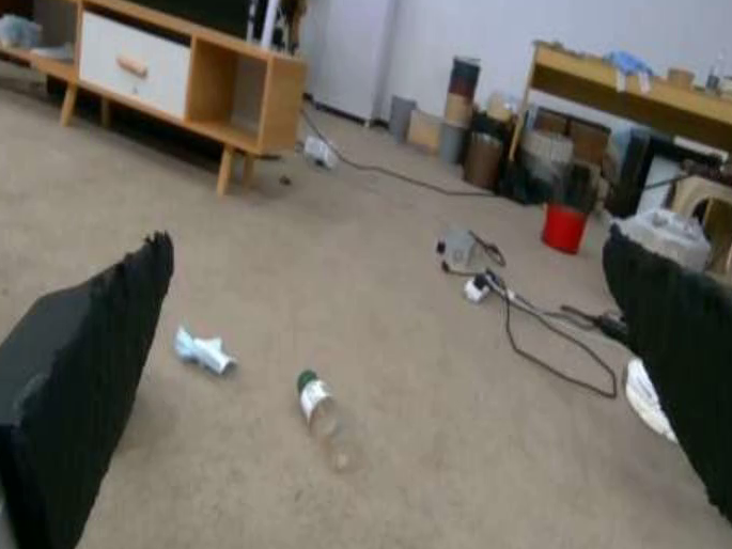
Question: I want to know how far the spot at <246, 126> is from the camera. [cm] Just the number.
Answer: 199

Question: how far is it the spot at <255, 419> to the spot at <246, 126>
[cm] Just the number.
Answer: 131

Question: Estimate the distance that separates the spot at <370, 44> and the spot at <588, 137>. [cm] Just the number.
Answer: 184

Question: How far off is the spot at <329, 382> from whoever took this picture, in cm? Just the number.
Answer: 103

